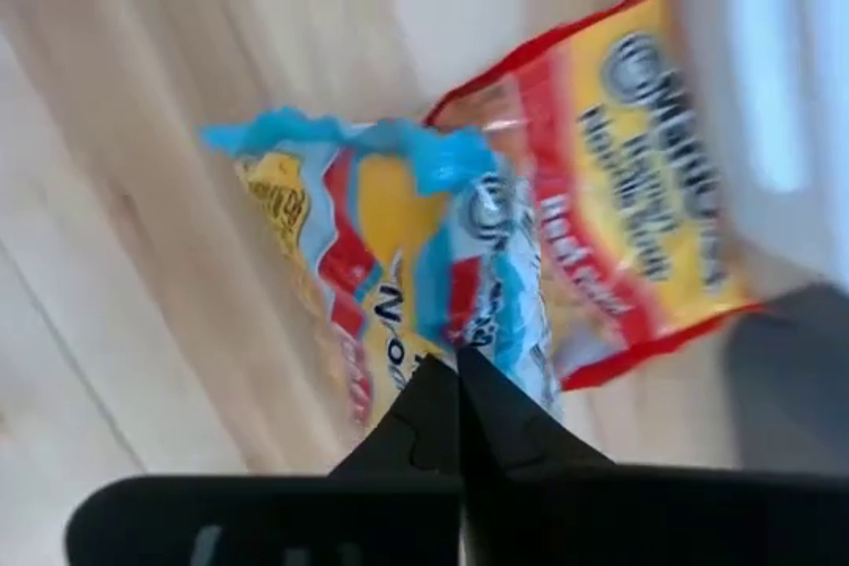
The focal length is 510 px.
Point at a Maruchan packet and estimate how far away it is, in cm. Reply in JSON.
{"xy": [580, 107], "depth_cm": 16.9}
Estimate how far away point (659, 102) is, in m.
0.170
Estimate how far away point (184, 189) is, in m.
0.197
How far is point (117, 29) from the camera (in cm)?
17.9
